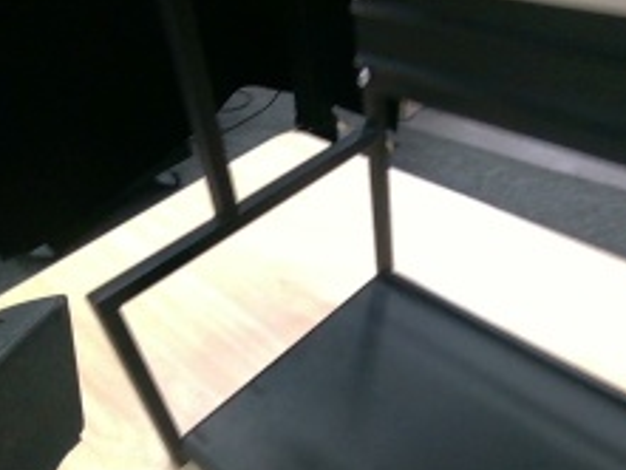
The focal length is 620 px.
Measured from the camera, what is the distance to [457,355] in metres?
0.363

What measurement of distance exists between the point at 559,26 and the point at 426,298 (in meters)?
0.207

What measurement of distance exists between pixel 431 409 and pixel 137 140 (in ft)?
4.308

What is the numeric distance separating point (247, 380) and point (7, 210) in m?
1.114

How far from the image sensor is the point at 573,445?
1.009ft

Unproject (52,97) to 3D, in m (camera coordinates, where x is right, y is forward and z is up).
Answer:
(-0.542, 1.302, 0.284)

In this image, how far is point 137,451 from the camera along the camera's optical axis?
334 millimetres

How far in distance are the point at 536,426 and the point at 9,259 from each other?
128.1 cm

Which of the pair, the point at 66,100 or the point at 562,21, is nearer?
the point at 562,21

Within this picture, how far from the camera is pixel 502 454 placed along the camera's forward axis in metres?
0.308

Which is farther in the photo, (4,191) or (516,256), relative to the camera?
(4,191)

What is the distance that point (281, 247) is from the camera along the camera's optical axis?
0.467 metres

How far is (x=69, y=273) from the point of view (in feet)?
1.549

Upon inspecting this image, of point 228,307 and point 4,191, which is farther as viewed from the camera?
point 4,191

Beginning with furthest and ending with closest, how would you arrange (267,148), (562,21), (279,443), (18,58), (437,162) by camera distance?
(437,162)
(18,58)
(267,148)
(279,443)
(562,21)

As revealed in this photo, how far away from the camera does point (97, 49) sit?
135.5 cm

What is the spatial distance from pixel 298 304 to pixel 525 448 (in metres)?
0.172

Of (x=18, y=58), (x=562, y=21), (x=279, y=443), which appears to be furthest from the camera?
(x=18, y=58)

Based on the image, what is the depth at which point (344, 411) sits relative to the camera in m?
0.339

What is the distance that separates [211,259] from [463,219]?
19.4cm

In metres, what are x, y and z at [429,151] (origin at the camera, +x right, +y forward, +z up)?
(0.342, 1.833, 0.244)

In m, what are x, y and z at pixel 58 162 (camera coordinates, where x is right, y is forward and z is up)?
(-0.554, 1.353, 0.156)

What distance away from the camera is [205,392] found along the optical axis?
1.191 feet
